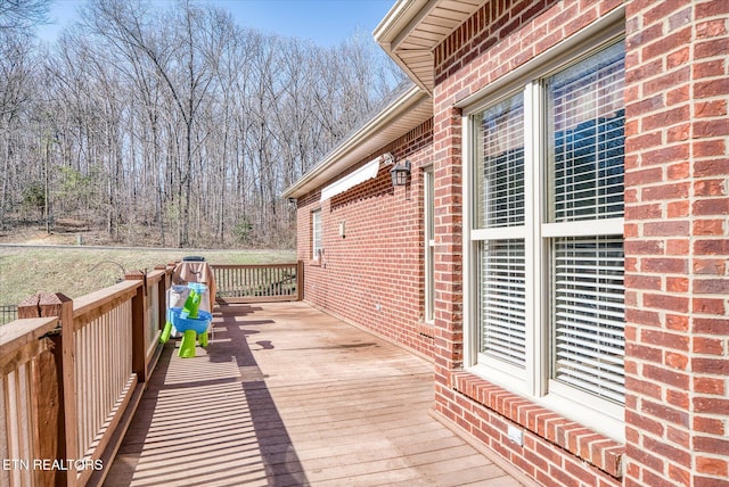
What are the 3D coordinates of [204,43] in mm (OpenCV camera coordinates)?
(-8321, -10394, 23297)

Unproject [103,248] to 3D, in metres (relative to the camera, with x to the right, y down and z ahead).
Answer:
(-10.75, 0.21, 18.42)

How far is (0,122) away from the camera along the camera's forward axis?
22766mm

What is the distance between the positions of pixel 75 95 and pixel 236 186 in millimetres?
9573

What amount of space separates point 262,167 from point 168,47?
7.53 meters

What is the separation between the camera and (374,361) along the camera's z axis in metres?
5.30

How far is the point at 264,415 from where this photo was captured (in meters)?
3.56

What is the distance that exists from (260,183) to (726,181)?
23259 millimetres

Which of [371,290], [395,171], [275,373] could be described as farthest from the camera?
[371,290]

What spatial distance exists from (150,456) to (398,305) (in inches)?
149

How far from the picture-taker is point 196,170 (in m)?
23.5

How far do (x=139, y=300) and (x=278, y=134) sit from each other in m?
20.5

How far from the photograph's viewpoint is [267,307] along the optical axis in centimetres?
1042

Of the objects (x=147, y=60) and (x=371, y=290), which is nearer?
(x=371, y=290)

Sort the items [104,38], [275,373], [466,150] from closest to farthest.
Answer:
1. [466,150]
2. [275,373]
3. [104,38]

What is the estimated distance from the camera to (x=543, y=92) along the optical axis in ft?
8.39

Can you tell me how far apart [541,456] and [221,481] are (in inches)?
69.9

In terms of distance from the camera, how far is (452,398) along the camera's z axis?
10.6 feet

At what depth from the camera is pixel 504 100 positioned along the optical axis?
2.89 m

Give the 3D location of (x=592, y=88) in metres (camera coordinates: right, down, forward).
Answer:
(1.14, -0.78, 2.24)

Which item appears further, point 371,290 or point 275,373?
point 371,290

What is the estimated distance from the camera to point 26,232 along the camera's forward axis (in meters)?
21.8

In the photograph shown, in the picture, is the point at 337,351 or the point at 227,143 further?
the point at 227,143
